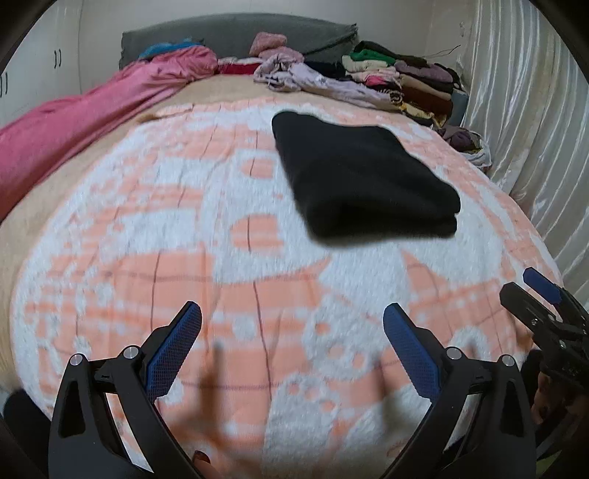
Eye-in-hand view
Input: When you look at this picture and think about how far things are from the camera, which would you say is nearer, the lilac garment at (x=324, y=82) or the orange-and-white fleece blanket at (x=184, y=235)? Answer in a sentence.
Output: Of the lilac garment at (x=324, y=82) and the orange-and-white fleece blanket at (x=184, y=235), the one in front from the camera's view is the orange-and-white fleece blanket.
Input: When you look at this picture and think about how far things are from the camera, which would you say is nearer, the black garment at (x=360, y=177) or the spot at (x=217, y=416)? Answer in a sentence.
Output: Of the black garment at (x=360, y=177) and the spot at (x=217, y=416), the one in front from the camera's view is the spot at (x=217, y=416).
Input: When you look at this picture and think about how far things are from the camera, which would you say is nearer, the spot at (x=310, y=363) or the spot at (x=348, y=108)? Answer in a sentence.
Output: Of the spot at (x=310, y=363) and the spot at (x=348, y=108), the one in front from the camera's view is the spot at (x=310, y=363).
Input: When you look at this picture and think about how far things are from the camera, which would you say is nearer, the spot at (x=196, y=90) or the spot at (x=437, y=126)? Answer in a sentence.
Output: Of the spot at (x=196, y=90) and the spot at (x=437, y=126), the one in front from the camera's view is the spot at (x=196, y=90).
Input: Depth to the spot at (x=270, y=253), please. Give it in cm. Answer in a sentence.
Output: In camera coordinates, the spot at (x=270, y=253) has a depth of 18.3 cm.
